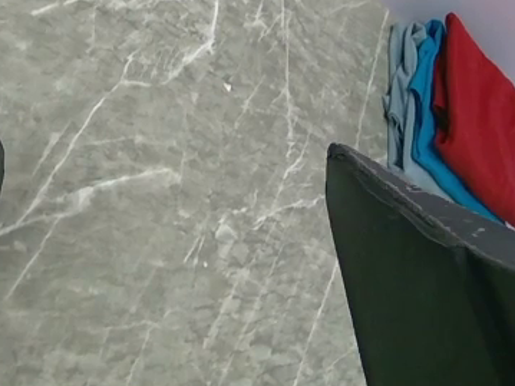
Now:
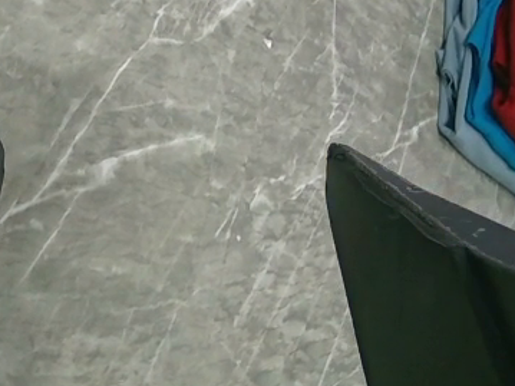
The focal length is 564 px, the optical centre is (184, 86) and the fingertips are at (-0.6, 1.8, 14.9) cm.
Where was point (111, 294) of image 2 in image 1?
[88, 314]
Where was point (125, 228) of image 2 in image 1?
[100, 252]
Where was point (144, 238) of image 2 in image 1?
[118, 262]
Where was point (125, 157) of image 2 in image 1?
[100, 186]
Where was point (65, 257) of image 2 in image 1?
[46, 277]
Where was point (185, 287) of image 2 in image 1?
[157, 309]
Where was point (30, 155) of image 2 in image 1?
[15, 183]
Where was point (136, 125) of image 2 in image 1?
[110, 158]
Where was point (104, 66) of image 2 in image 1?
[80, 105]
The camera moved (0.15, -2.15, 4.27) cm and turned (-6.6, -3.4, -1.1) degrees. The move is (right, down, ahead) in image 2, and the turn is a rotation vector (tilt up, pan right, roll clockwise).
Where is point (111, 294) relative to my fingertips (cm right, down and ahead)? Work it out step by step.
Match in image 1: (88, 314)
Lens distortion: small
Corrected for the turn = (88, 314) rotated by (6.6, 3.4, 1.1) degrees = (122, 238)
Parallax in y = 238 - 294 = -56 px
Pixels from centre = 238 - 86 = 152 px
Depth = (focal length * move down - pixels from centre * move ahead) / parallax = (564 * (-2.15) - 152 * 4.27) / (-56) = (-1212.6 - 649.04) / (-56) = -1861.64 / (-56) = 33.2 cm
Right of the camera = (x - centre x) * depth / focal length = (111 - 184) * 33.2 / 564 = -4.3 cm
Down from the camera = (y - centre y) * depth / focal length = (294 - 86) * 33.2 / 564 = 12.2 cm
From the fingertips = (right, down, depth) - fingertips = (-4.3, 12.2, 33.2) - (-0.6, 1.8, 14.9) = (-3.7, 10.4, 18.3) cm
Between the fingers? no
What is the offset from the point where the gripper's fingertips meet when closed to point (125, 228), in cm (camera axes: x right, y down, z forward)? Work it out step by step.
Match in image 1: (100, 252)
Lens distortion: small
Corrected for the turn = (100, 252) rotated by (6.6, 3.4, 1.1) degrees = (133, 181)
Parallax in y = 181 - 228 = -47 px
Pixels from centre = 181 - 86 = 95 px
Depth = (focal length * move down - pixels from centre * move ahead) / parallax = (564 * (-2.15) - 95 * 4.27) / (-47) = (-1212.6 - 405.65) / (-47) = -1618.25 / (-47) = 34.4 cm
Right of the camera = (x - centre x) * depth / focal length = (125 - 184) * 34.4 / 564 = -3.6 cm
Down from the camera = (y - centre y) * depth / focal length = (228 - 86) * 34.4 / 564 = 8.7 cm
From the fingertips = (right, down, depth) - fingertips = (-3.6, 8.7, 34.4) - (-0.6, 1.8, 14.9) = (-3.0, 6.9, 19.5) cm
Between the fingers? no
